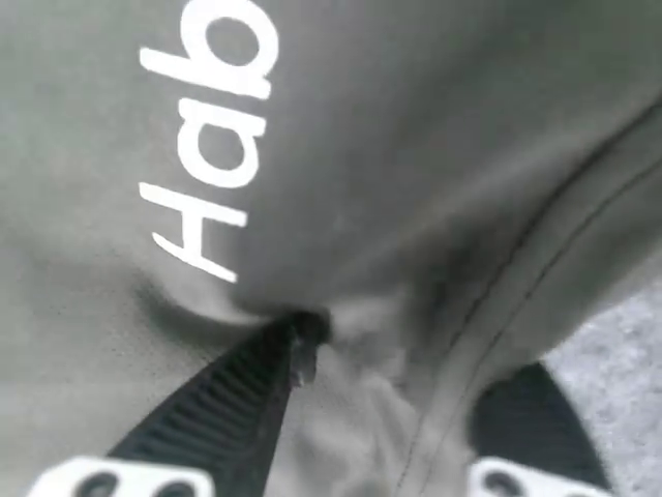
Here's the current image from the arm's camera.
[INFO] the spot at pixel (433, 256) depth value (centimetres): 11.2
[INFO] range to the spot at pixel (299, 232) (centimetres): 11.2
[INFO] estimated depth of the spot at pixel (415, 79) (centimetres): 8.9
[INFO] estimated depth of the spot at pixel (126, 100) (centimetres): 9.8
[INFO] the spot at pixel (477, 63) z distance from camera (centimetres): 8.7
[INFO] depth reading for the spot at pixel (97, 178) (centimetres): 10.9
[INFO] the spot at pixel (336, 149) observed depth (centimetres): 9.9
